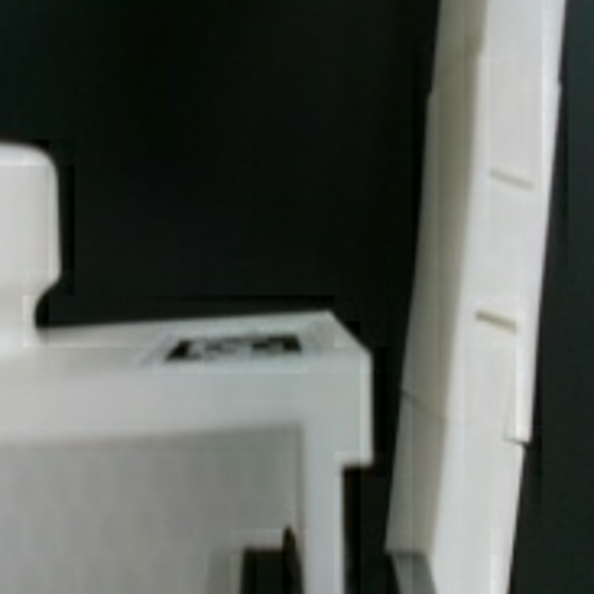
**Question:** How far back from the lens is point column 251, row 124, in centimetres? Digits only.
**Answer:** 14.4

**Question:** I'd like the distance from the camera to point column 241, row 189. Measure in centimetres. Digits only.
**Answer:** 14.3

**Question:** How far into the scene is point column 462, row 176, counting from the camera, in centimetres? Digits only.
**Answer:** 12.9

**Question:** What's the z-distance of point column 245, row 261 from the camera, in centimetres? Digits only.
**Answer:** 14.4

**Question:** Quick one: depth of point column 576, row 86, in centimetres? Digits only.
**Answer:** 15.9

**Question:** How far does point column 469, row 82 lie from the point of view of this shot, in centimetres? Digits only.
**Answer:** 13.1

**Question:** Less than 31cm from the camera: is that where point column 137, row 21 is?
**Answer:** yes

